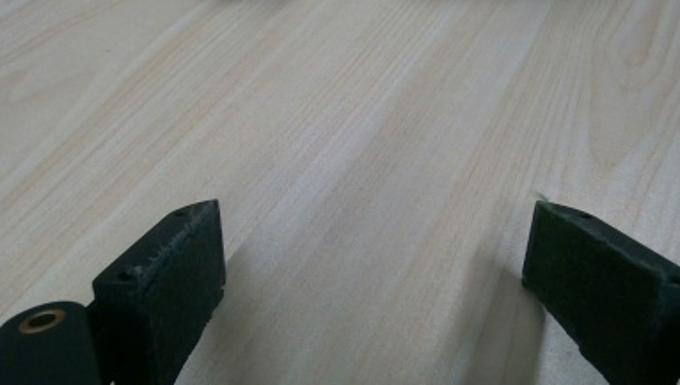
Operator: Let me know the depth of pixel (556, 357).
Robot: Approx. 0.093 metres
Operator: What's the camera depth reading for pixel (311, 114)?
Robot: Approx. 0.130 metres
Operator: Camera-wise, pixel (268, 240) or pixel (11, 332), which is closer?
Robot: Pixel (11, 332)
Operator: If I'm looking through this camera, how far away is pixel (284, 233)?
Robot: Approx. 0.110 metres
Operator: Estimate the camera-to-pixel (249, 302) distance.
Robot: Approx. 0.100 metres
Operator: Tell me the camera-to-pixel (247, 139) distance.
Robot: Approx. 0.125 metres
